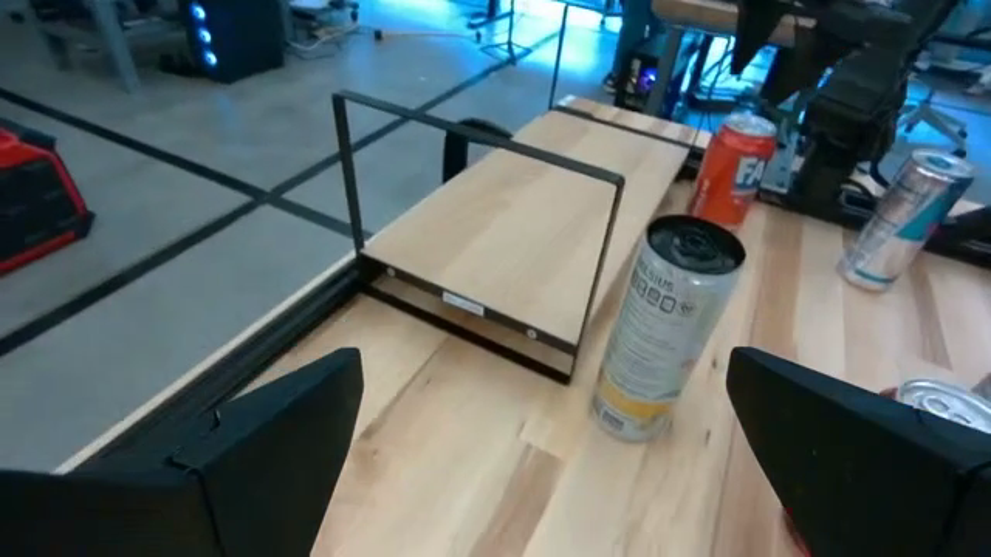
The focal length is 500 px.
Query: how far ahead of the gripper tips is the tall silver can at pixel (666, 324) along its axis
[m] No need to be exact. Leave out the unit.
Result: 0.16
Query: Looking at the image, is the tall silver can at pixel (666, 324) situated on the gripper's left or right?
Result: right
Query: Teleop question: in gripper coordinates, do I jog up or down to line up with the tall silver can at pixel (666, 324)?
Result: down
